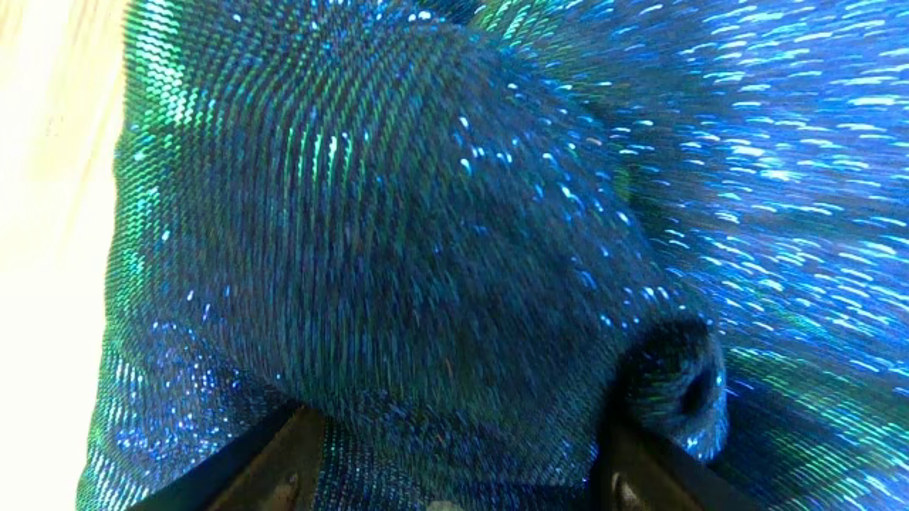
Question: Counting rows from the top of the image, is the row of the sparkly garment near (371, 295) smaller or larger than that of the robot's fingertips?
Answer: smaller

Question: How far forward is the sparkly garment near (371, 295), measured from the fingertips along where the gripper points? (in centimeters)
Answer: 0.5 cm

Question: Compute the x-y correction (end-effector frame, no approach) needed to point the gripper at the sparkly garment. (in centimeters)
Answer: 1.5 cm left, 2.7 cm up

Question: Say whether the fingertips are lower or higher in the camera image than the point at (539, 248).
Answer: lower

